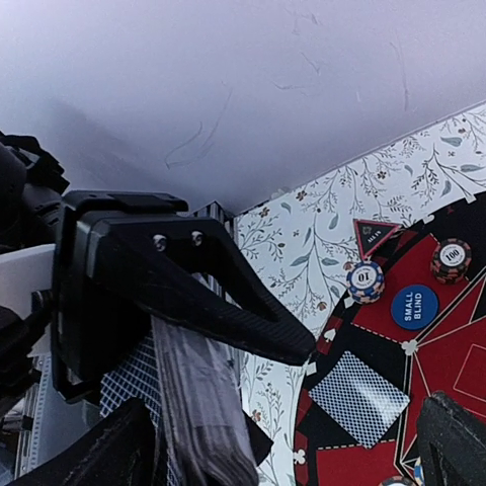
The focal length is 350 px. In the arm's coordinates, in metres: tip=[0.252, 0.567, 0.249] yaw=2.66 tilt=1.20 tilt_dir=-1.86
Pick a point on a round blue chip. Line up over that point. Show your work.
Round blue chip: pixel (415, 304)
Going straight down, the gripper lands at: (407, 454)
Gap right in the image ≈ 0.034 m
Gap up in the image ≈ 0.142 m
Image right, in the arm's axes = (cos(yaw), sin(yaw)) = (cos(2.66), sin(2.66)) = (-0.886, 0.463)
Image up, in the arm's axes = (-sin(yaw), cos(yaw)) = (-0.463, -0.886)
Move = gap right · image right + gap up · image up = 0.034 · (-0.886, 0.463) + 0.142 · (-0.463, -0.886) = (-0.096, -0.110) m
New position = tip + move = (0.252, 0.567) + (-0.096, -0.110) = (0.156, 0.457) m
Length of the move = √((-0.096)² + (-0.110)²) = 0.146 m
Lined up already (within 0.02 m)? 0.146 ≥ 0.02, so no
